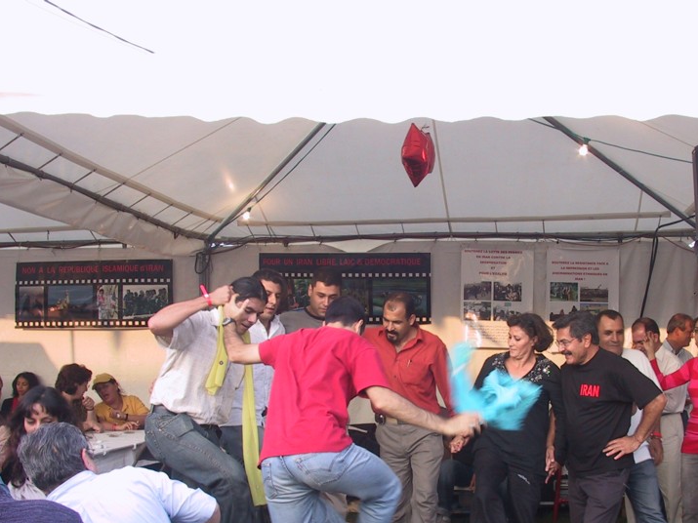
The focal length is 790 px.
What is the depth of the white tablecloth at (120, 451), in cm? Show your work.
Edge pixels: (89, 446), (144, 446)
Physical size ≈ 31.6 cm
Size in the image = 144 − 89 = 55 px
Depth = focal length × physical size ÷ size in the image = 790 × 31.6 ÷ 55 = 453.9 cm
